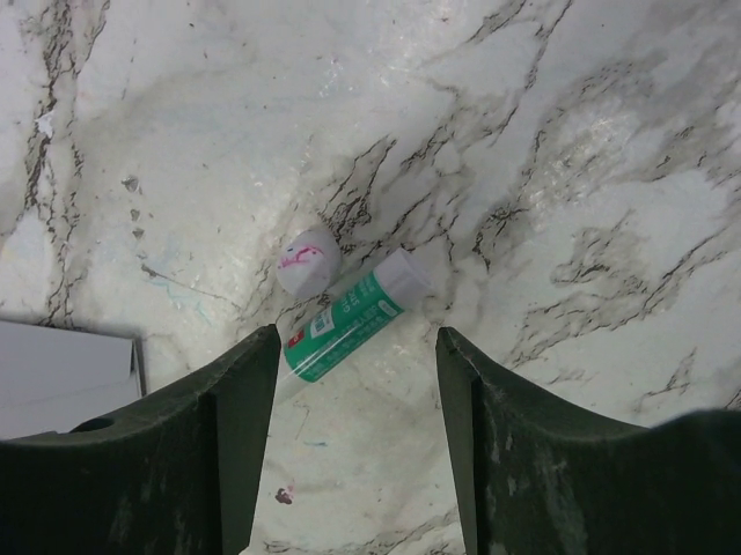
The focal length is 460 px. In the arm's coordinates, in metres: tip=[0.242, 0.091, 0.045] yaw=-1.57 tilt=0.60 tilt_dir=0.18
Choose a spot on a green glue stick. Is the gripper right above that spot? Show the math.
Green glue stick: at (397, 283)
Where the gripper would land: (363, 323)
Offset right in the image ≈ 0.013 m
Offset up in the image ≈ 0.015 m
Image right, in the arm's axes = (cos(yaw), sin(yaw)) = (cos(-1.57), sin(-1.57)) = (0.001, -1.000)
Image up, in the arm's axes = (-sin(yaw), cos(yaw)) = (1.000, 0.001)
Move = offset right × image right + offset up × image up = 0.013 × (0.001, -1.000) + 0.015 × (1.000, 0.001) = (0.015, -0.013) m
New position = tip + move = (0.242, 0.091) + (0.015, -0.013) = (0.257, 0.078) m
Length of the move = √(0.015² + (-0.013)²) = 0.01985 m
Lined up (within 0.02 m)? 0.01985 < 0.02, so yes
